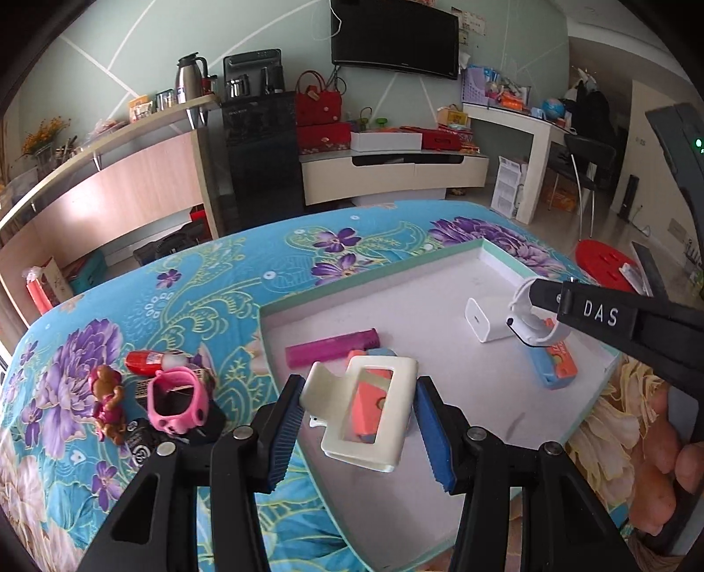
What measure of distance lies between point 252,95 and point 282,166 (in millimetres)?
398

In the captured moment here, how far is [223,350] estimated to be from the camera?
23.6 cm

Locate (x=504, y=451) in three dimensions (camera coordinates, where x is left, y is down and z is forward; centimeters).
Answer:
(-4.6, 4.4, 6.8)

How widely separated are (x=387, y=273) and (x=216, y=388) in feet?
0.667

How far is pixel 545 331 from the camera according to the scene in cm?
15.5

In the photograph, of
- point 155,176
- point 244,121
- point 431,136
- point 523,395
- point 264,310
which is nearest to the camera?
point 523,395

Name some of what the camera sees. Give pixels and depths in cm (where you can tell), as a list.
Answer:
- floral blue tablecloth (198, 282): 30.4 cm
- white tray (440, 273): 31.1 cm
- pink ring toy (176, 403)

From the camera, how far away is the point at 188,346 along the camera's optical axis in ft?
0.785

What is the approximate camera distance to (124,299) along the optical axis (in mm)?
285

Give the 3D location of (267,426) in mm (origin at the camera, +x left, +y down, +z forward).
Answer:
(31, 39, 83)

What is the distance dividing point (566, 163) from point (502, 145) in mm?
1140

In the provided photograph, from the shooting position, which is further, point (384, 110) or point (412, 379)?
point (384, 110)

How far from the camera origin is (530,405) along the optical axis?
181 mm

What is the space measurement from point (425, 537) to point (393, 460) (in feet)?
0.311

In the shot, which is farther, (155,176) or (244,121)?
(155,176)

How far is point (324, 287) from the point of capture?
0.256 m

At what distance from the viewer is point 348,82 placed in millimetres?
1186

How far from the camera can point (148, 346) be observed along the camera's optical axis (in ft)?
0.761
